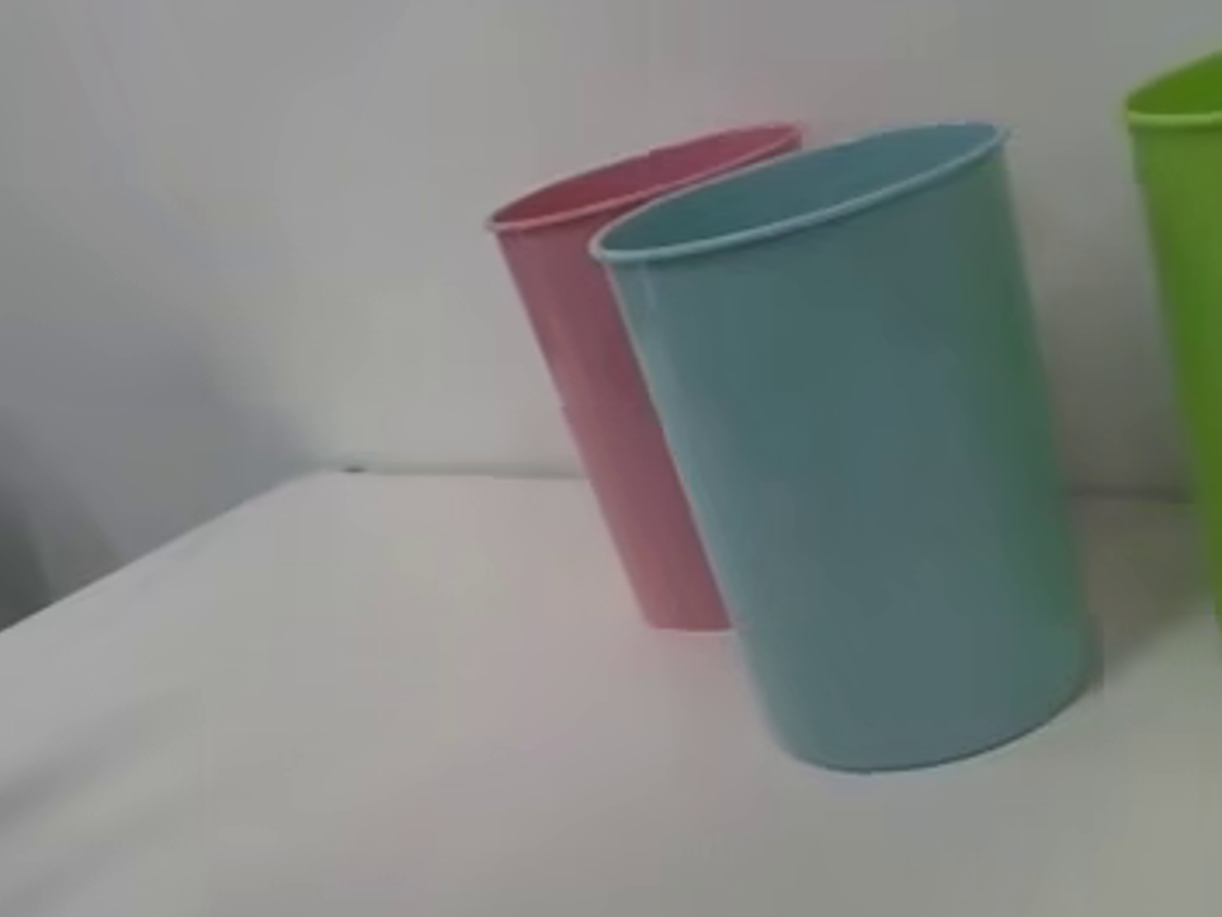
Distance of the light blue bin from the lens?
18.7 in
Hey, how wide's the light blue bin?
5.5 in
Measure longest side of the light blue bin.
10.4 in
